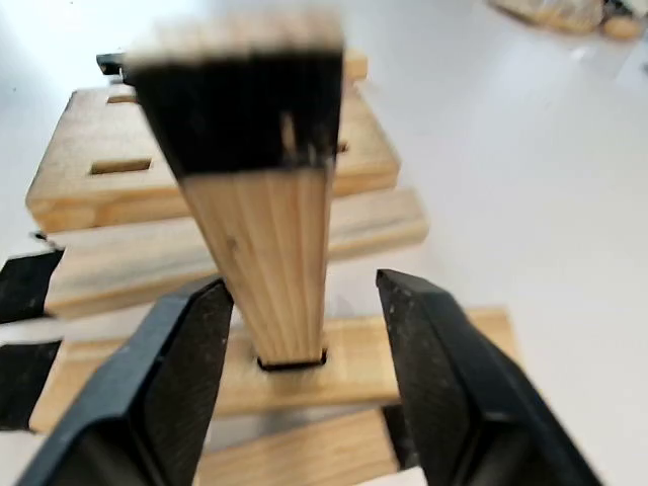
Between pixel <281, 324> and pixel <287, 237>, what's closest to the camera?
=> pixel <287, 237>
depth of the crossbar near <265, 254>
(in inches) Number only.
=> 2.8
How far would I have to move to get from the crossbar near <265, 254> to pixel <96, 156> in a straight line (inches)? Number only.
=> 6.9
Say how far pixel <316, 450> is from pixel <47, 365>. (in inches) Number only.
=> 4.8
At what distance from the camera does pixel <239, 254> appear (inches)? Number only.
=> 2.8
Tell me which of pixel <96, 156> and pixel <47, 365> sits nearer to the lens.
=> pixel <47, 365>
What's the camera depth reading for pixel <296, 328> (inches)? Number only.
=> 4.0
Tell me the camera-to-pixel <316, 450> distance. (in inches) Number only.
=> 4.6
